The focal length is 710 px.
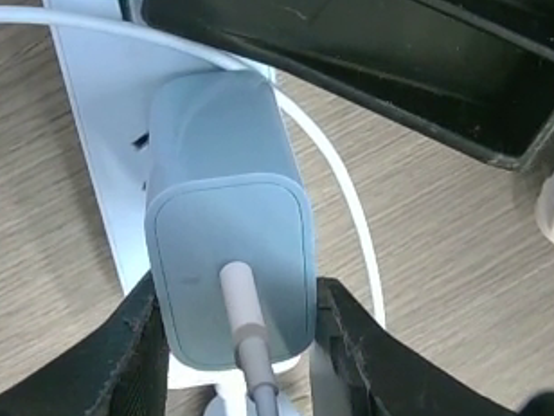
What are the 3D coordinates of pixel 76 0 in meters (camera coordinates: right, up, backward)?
(-0.039, 0.040, -0.135)

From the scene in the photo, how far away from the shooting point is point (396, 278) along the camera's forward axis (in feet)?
0.89

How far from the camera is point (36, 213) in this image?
0.671ft

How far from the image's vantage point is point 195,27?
0.13 metres

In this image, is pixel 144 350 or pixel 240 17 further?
pixel 240 17

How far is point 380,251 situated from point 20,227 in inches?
5.03

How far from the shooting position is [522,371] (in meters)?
0.33

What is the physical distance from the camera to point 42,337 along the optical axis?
0.22m

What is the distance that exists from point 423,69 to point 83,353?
0.08 m

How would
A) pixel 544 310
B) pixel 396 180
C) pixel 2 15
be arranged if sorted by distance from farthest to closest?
pixel 544 310 > pixel 396 180 > pixel 2 15

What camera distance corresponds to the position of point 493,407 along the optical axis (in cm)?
8.0

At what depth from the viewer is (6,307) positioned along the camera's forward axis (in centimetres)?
21.2

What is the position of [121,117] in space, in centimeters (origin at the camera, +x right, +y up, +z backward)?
(-3.3, 1.9, -14.8)

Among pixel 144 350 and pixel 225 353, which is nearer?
pixel 144 350

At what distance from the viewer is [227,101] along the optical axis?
136 millimetres

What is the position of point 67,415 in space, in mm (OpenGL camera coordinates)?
(-22, -22, -75)

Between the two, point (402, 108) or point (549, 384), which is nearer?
point (402, 108)

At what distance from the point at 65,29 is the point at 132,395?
79 millimetres

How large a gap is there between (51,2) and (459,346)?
0.747 ft

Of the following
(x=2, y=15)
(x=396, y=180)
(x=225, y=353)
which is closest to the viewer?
(x=225, y=353)

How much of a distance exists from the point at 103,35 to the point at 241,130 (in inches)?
1.49

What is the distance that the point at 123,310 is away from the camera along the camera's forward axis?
0.388ft

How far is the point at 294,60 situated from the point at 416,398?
0.245 feet
